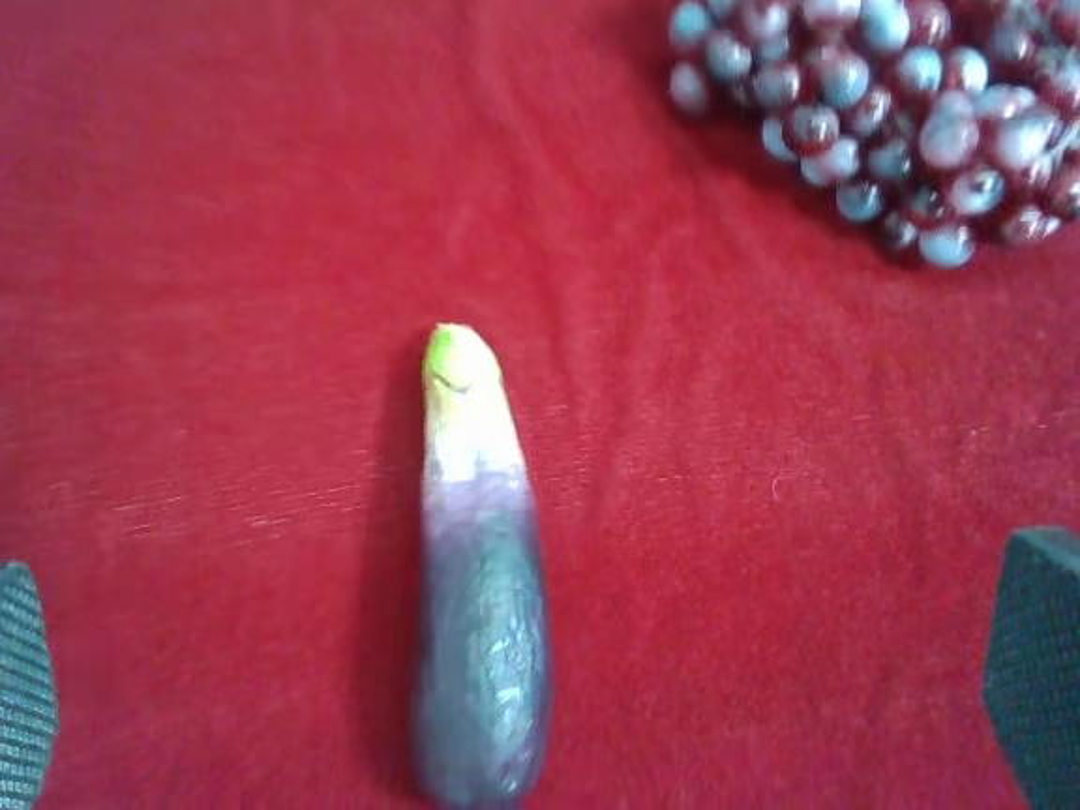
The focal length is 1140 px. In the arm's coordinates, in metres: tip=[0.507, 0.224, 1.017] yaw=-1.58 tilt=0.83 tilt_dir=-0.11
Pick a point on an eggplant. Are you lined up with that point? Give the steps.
Eggplant: at (482, 702)
Spot straight below the gripper: (424, 780)
Error right in the image ≈ 0.017 m
Error up in the image ≈ 0.020 m
Image right, in the arm's axes = (cos(yaw), sin(yaw)) = (cos(-1.58), sin(-1.58)) = (-0.009, -1.000)
Image up, in the arm's axes = (-sin(yaw), cos(yaw)) = (1.000, -0.009)
Move = error right * image right + error up * image up = 0.017 * (-0.009, -1.000) + 0.020 * (1.000, -0.009) = (0.020, -0.017) m
Goal = tip + move = (0.507, 0.224) + (0.020, -0.017) = (0.527, 0.207) m
Length of the move = sqrt(0.020^2 + (-0.017)^2) = 0.026 m
Lined up (within 0.02 m)? 0.026 >= 0.02, so no
